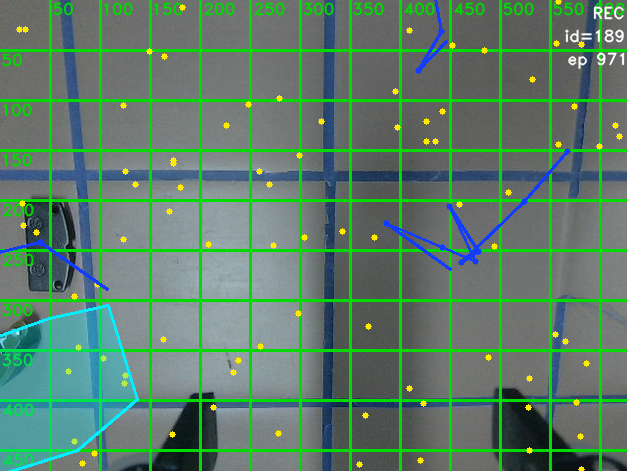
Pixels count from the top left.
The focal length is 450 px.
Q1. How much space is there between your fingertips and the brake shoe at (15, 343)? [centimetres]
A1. ~41.9 centimeters

